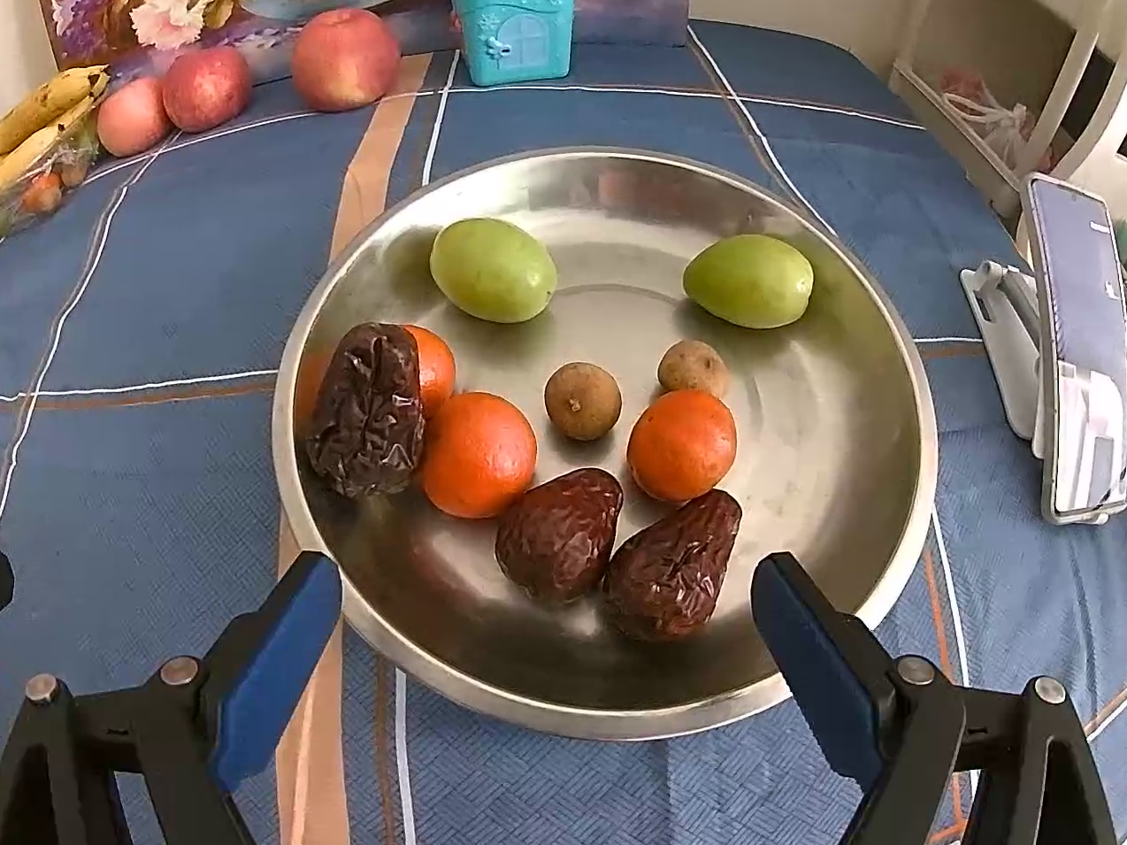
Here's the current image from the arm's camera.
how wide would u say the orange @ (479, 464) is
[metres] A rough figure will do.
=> Roughly 0.03 metres.
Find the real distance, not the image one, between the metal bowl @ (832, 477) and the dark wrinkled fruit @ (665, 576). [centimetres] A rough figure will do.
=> I get 9 centimetres.
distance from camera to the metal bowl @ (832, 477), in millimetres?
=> Its depth is about 177 millimetres.
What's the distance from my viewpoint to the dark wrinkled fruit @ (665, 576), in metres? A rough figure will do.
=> About 0.14 metres.
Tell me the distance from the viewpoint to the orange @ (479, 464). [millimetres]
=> Roughly 155 millimetres.
